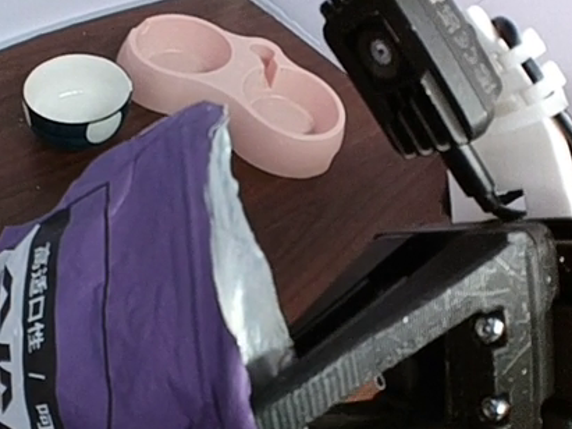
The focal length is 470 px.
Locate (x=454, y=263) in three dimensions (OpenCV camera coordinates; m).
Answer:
(0.039, 0.011, 0.104)

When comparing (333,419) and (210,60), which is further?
(210,60)

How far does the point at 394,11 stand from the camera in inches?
4.26

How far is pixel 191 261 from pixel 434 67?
0.253 feet

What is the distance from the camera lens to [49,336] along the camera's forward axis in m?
0.133

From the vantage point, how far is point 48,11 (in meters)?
0.565

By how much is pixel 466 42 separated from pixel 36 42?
0.605 meters

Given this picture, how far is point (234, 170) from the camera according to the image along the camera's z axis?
1.703ft

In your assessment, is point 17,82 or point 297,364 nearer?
point 297,364

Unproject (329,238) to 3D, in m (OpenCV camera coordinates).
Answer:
(0.047, 0.026, 0.509)

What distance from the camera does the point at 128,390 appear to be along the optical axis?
11.0 centimetres

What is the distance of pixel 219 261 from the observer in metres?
0.109

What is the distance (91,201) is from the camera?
144 millimetres

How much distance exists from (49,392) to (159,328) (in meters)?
0.052

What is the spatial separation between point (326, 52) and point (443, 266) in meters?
0.718

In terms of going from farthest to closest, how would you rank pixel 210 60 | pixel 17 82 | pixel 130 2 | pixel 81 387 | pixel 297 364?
pixel 130 2
pixel 210 60
pixel 17 82
pixel 81 387
pixel 297 364

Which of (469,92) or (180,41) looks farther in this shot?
(180,41)

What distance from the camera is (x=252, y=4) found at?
30.05 inches

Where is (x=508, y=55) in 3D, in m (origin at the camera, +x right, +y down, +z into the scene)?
(0.061, -0.044, 0.114)

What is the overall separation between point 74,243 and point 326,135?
42.0 cm

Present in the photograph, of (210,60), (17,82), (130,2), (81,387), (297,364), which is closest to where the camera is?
(297,364)

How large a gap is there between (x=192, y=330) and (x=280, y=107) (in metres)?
0.514

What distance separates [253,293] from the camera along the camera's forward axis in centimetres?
11.0
